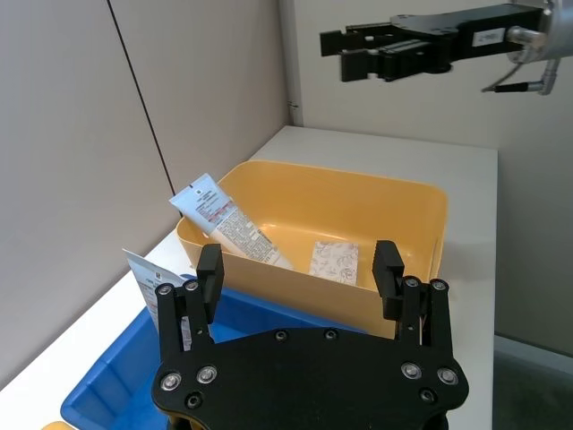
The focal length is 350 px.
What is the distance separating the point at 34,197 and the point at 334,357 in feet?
1.339

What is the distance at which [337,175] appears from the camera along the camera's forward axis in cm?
49.6

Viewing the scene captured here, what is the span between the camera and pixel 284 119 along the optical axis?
941 millimetres

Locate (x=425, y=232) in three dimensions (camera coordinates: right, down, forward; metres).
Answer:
(0.193, 0.024, 0.484)

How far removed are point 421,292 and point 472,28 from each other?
7.90 inches

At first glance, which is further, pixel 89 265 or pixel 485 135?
pixel 485 135

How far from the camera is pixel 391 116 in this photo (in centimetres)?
83.5

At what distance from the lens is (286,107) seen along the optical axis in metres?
0.940

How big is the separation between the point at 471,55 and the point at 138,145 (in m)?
0.432

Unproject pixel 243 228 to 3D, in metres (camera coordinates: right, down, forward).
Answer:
(-0.055, 0.018, 0.457)

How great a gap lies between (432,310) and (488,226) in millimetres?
512

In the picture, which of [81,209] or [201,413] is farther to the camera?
[81,209]

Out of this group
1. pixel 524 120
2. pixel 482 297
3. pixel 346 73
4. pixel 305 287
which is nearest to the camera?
pixel 346 73

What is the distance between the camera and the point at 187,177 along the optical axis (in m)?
0.632

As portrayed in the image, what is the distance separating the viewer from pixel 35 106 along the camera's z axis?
1.202 ft

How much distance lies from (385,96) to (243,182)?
0.461m

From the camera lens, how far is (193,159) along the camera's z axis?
25.05 inches

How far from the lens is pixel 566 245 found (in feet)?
2.772

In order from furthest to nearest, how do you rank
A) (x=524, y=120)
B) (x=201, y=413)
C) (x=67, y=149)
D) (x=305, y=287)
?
1. (x=524, y=120)
2. (x=67, y=149)
3. (x=305, y=287)
4. (x=201, y=413)

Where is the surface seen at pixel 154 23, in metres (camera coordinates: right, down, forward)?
(-0.182, -0.265, 0.484)

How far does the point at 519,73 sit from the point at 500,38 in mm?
541

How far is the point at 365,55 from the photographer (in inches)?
9.05

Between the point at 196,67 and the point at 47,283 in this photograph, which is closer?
the point at 47,283
